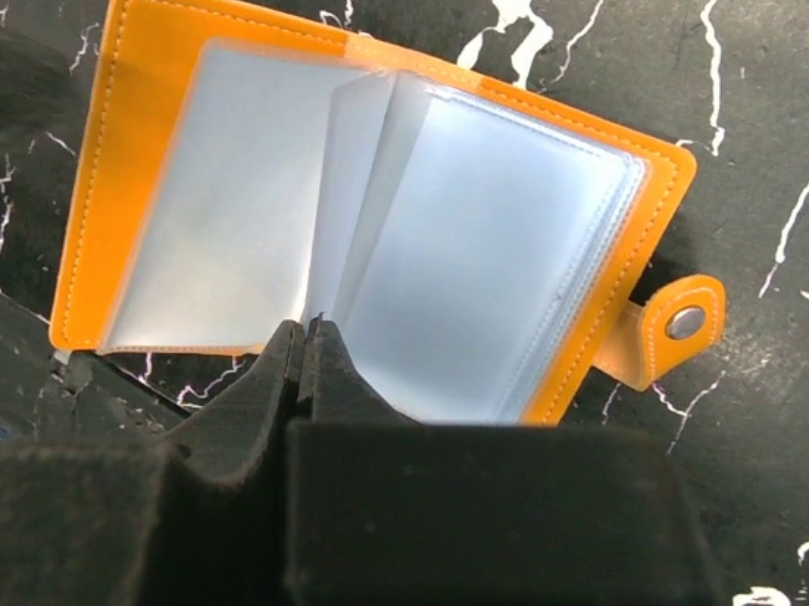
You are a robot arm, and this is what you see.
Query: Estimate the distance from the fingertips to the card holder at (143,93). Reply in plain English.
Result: 2.6 in, roughly.
